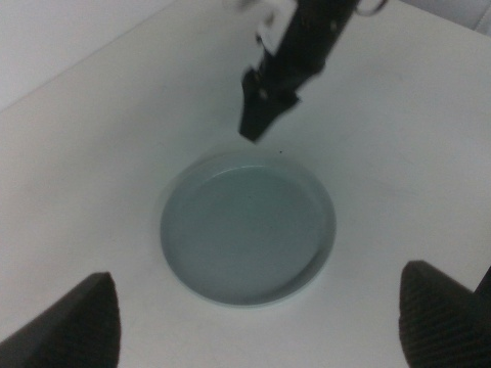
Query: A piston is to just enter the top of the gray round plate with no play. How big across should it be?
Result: Approximately 181mm
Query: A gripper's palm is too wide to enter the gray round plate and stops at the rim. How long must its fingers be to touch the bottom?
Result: Approximately 12mm
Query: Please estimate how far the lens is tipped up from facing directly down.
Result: Approximately 38 deg
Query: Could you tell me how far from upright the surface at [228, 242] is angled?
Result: Approximately 87 deg
